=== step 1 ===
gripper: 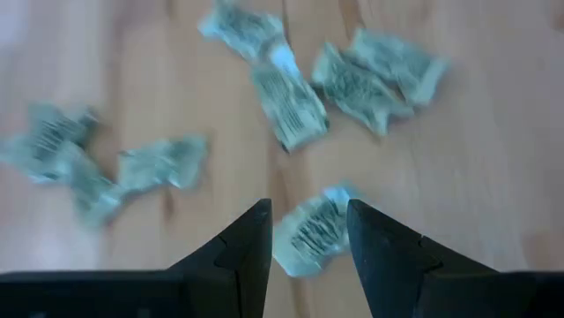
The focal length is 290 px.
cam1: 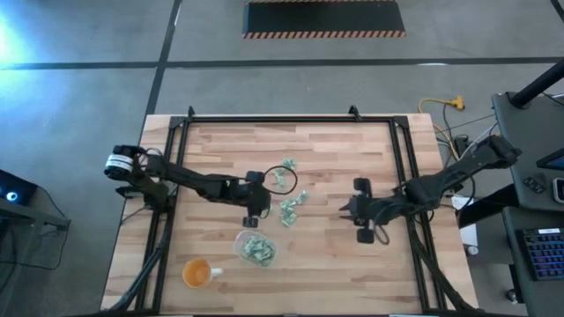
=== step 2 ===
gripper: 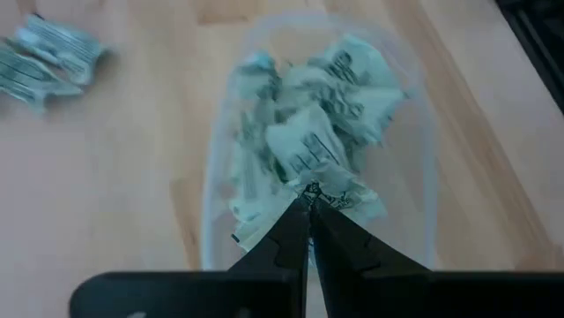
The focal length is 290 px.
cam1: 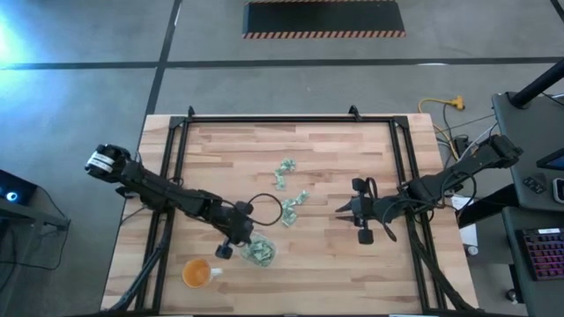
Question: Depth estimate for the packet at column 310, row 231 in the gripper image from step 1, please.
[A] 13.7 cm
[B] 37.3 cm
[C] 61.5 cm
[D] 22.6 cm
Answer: A

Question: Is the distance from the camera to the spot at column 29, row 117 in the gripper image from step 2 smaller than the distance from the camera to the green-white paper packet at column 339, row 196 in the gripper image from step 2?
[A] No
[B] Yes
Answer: A

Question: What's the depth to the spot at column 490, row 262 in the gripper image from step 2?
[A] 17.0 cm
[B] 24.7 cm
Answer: A

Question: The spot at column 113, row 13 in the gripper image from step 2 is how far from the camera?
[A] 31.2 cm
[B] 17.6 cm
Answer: B

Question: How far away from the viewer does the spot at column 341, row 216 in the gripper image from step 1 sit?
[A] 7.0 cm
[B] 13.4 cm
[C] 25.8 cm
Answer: B

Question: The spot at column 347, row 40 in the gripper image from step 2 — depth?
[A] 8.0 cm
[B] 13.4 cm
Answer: B

